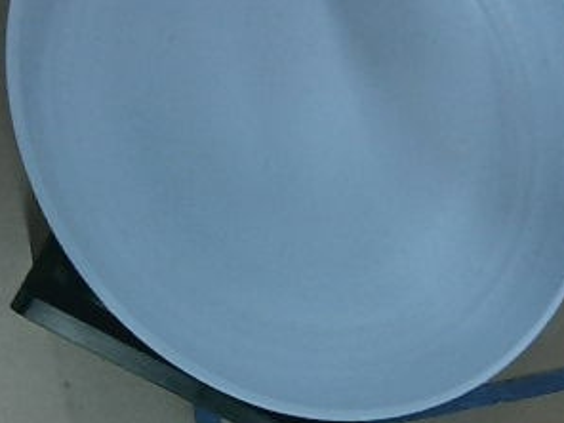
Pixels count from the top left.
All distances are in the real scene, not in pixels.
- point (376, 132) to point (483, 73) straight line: 42 mm
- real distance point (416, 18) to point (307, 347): 119 mm
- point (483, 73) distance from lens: 307 mm
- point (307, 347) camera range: 298 mm
